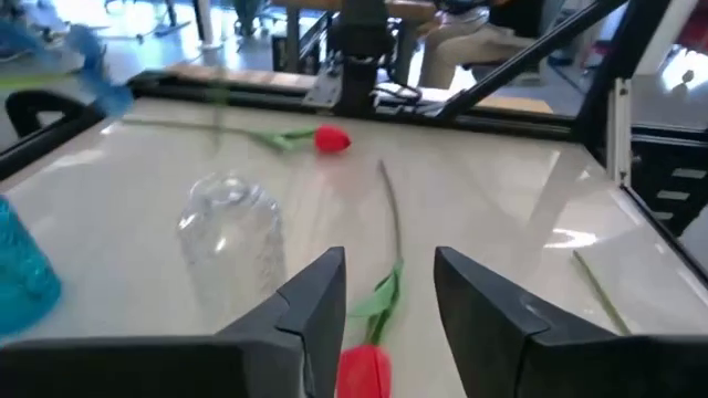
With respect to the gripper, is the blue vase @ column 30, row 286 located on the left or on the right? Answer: Going by the photo, left.
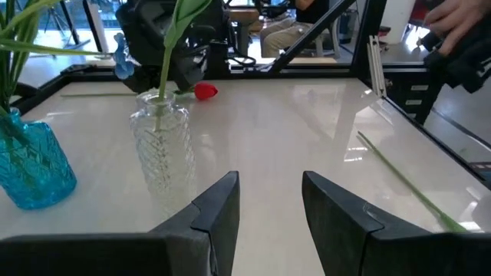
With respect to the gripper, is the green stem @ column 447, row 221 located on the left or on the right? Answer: Going by the photo, right.
